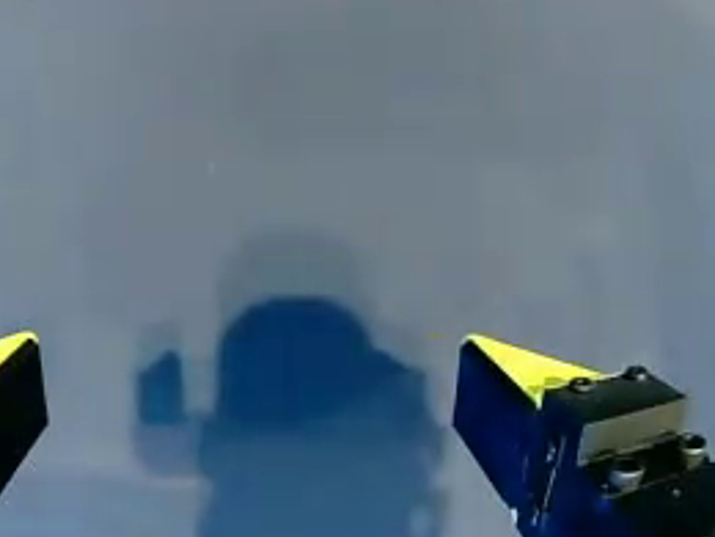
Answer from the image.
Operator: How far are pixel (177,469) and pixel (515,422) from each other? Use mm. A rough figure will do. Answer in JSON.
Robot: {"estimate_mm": 192}
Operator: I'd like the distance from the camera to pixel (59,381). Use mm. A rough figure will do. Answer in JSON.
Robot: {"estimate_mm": 243}
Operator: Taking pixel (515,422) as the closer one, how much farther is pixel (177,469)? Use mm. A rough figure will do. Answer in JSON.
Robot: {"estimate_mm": 144}
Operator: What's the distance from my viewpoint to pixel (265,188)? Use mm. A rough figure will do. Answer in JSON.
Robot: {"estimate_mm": 254}
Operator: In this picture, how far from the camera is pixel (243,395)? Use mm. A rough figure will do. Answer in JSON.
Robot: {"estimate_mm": 252}
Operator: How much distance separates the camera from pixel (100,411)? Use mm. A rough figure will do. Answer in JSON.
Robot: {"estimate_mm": 245}
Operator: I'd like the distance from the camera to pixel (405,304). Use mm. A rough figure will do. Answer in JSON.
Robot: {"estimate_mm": 259}
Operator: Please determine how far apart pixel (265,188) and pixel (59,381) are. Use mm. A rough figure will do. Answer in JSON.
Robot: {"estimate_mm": 134}
